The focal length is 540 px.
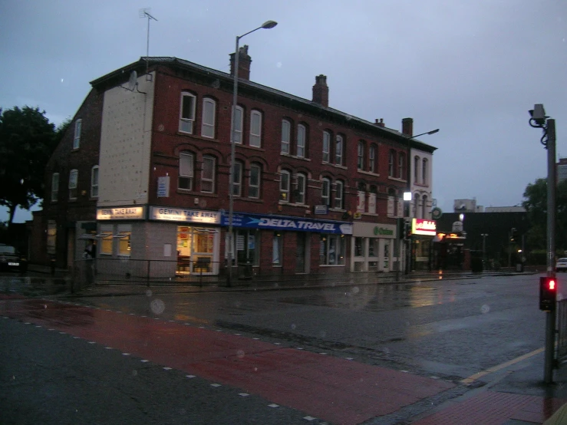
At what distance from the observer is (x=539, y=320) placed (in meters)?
15.6

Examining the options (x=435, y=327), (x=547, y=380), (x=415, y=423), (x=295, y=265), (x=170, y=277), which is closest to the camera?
(x=415, y=423)

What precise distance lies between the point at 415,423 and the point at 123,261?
21.1 m

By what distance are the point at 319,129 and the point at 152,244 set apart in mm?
15167

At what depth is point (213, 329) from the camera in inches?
483

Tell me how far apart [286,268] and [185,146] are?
10728 mm

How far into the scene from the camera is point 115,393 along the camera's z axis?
6844 mm

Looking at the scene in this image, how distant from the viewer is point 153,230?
27.1 metres

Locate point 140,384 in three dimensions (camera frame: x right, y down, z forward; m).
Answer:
(-1.95, 2.34, 7.31)

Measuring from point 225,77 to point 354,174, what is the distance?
13.8m

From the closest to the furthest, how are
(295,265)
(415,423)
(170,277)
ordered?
(415,423)
(170,277)
(295,265)

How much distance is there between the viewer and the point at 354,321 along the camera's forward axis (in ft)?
47.4

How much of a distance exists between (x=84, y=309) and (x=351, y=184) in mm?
27103

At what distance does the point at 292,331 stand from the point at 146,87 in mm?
19252

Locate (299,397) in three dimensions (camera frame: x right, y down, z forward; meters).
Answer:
(0.21, 2.47, 7.17)

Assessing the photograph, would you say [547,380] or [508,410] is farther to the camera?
[547,380]

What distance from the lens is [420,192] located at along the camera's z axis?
156ft

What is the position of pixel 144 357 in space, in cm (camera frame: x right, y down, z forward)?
(-231, 241, 897)

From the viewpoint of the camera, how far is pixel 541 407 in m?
6.94

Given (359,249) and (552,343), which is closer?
(552,343)

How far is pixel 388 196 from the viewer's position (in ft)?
142

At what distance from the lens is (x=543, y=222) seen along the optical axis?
245ft
